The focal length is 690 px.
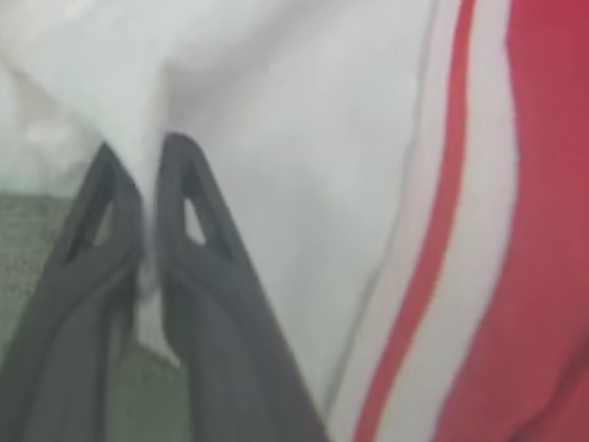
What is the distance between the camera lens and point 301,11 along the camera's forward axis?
127mm

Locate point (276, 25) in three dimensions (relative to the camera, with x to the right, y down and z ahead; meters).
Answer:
(-0.003, -0.036, 0.123)

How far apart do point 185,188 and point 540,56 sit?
0.293 feet

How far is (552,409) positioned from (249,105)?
74mm

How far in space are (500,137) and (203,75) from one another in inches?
2.39

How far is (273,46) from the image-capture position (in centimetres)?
12.5

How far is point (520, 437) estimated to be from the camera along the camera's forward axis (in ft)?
0.431

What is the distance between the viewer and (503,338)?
0.131m

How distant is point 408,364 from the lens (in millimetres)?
129

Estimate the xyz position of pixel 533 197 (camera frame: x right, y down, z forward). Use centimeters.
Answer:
(4.4, -0.5, 13.8)

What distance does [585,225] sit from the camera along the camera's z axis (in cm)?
13.7

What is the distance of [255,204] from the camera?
0.124m

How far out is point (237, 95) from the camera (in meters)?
0.123

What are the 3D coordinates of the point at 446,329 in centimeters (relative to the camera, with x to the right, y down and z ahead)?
(2.6, 1.9, 13.1)

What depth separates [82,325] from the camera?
0.069m
